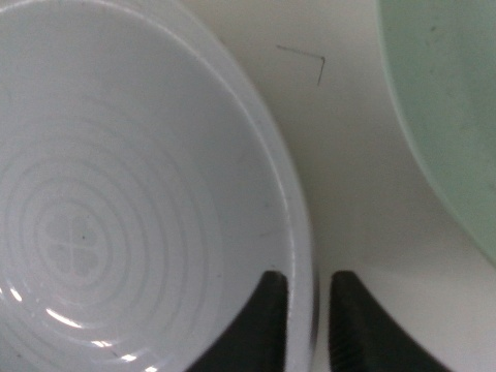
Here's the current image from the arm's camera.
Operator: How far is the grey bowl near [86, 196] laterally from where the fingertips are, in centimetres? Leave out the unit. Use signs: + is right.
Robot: -6.8
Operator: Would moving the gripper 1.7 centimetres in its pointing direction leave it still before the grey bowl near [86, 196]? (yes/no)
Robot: Yes.
